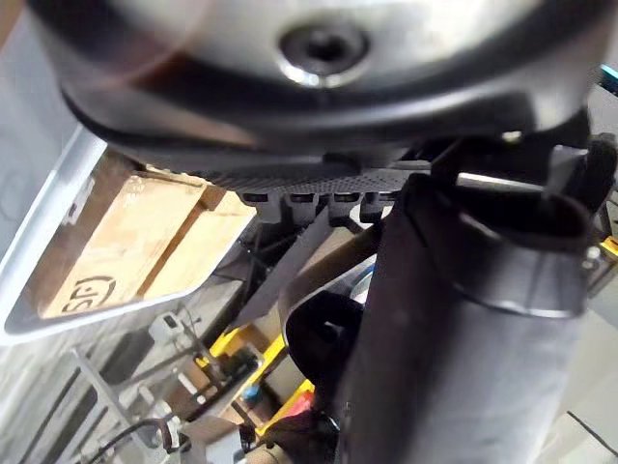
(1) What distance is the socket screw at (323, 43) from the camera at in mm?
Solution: Its depth is about 39 millimetres.
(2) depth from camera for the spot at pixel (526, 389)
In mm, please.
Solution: I'd estimate 45 millimetres.
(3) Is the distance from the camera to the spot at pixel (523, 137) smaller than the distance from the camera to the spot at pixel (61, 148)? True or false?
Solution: True
